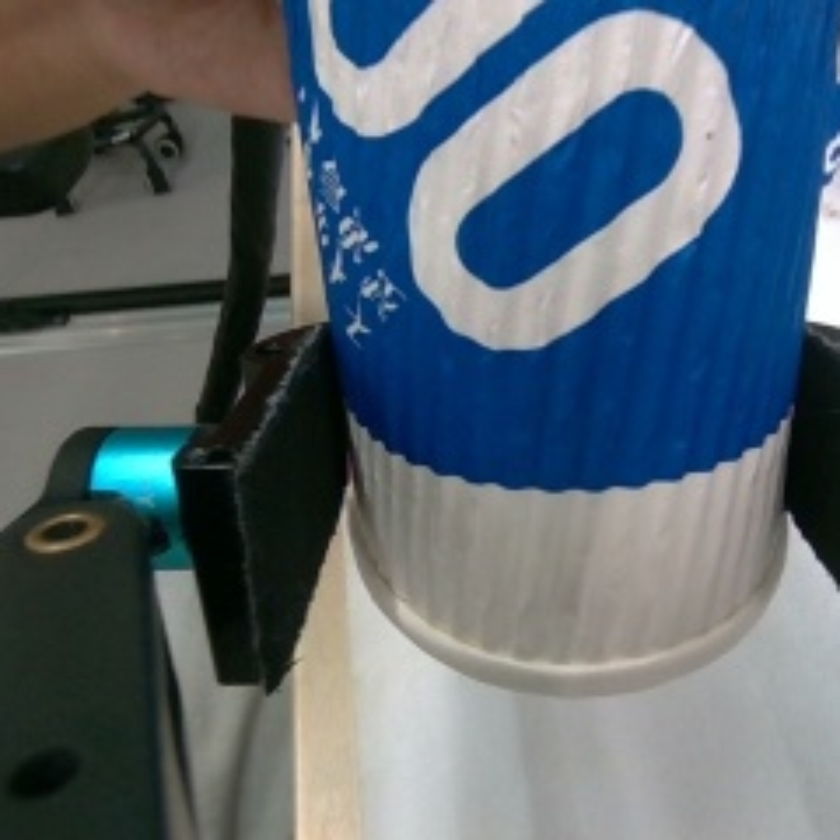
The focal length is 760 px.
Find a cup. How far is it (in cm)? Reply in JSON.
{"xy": [565, 148], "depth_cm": 7.1}
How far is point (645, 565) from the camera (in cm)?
8.9
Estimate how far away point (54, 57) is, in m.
0.23
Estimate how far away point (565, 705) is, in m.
0.19
